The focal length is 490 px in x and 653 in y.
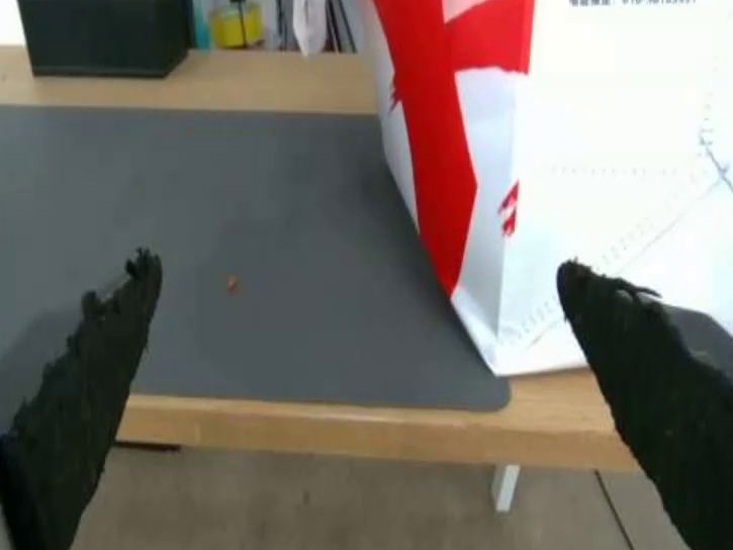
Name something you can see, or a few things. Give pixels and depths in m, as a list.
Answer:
- takeout bag (646,143): 0.266 m

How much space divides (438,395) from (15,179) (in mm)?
454

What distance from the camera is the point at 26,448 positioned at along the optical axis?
0.234ft

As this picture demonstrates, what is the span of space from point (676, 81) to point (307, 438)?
248 mm

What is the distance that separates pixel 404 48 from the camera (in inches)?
11.78

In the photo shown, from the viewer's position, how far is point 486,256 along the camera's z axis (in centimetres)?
29.2

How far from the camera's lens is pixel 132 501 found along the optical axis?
1.245 metres

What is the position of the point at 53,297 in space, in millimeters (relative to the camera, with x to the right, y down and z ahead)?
(-241, 13, 354)

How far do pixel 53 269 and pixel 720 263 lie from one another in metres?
0.464

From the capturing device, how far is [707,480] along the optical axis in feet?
0.298

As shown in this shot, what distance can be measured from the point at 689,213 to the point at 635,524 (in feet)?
4.099

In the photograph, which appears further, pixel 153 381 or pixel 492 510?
pixel 492 510

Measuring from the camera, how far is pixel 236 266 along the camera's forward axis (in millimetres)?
395

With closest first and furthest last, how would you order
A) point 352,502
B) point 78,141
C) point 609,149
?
point 609,149 < point 78,141 < point 352,502

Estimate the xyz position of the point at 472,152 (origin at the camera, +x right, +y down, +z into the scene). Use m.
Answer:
(0.058, -0.051, 0.277)

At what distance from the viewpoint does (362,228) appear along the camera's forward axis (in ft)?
1.457

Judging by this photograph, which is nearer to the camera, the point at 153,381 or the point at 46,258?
the point at 153,381

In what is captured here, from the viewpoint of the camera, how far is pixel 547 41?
244 mm
